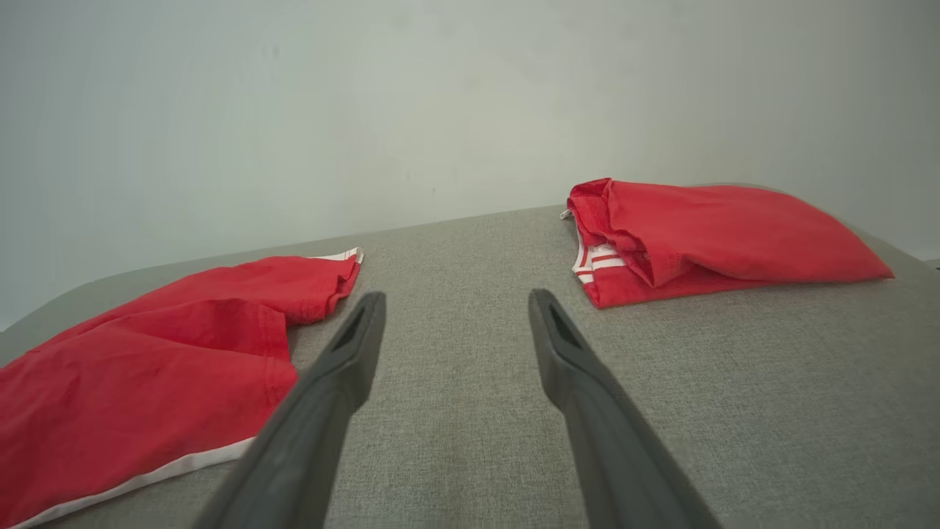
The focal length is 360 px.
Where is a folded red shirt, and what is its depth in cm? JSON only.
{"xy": [720, 235], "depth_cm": 25.4}
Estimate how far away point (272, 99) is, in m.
0.510
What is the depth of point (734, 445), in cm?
16.7
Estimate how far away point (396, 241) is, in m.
0.399
